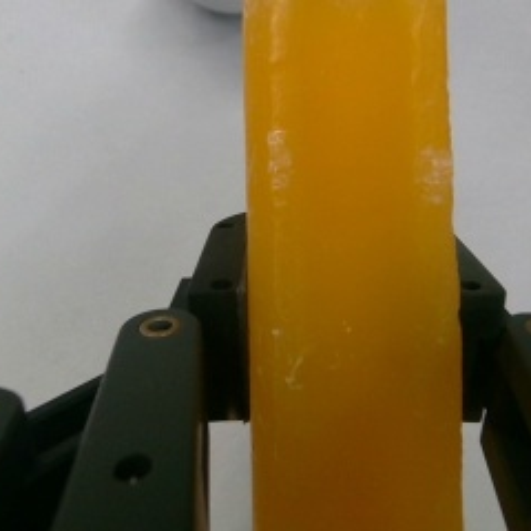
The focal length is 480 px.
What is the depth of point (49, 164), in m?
0.23
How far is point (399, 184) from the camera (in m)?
0.08
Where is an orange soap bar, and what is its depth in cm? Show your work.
Location: (355, 295)
Edge pixels: (248, 267), (453, 263)
Apparent size = √((453 − 248)² + (267 − 263)²) = 205 px
True size ≈ 3.3 cm
Depth = focal length × true size / apparent size = 480 × 3.3 / 205 = 7.7 cm
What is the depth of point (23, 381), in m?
0.20
